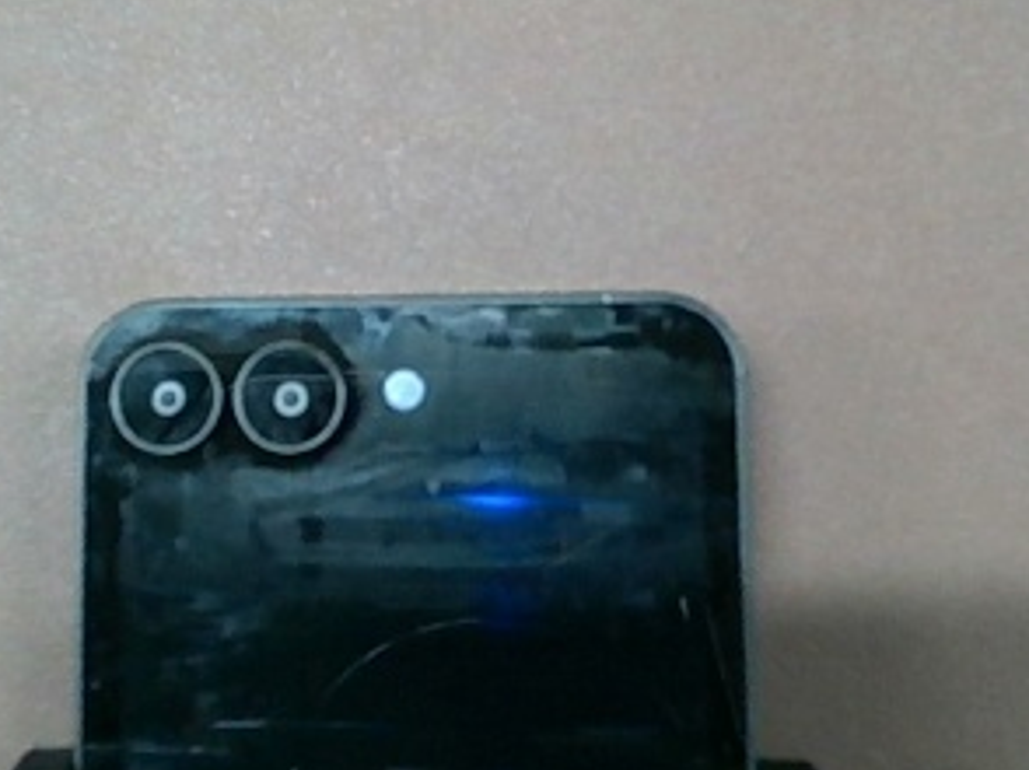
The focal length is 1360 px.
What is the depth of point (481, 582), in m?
0.15
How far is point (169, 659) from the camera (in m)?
0.15
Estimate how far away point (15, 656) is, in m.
0.16
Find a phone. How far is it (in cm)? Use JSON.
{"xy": [414, 754], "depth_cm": 14.5}
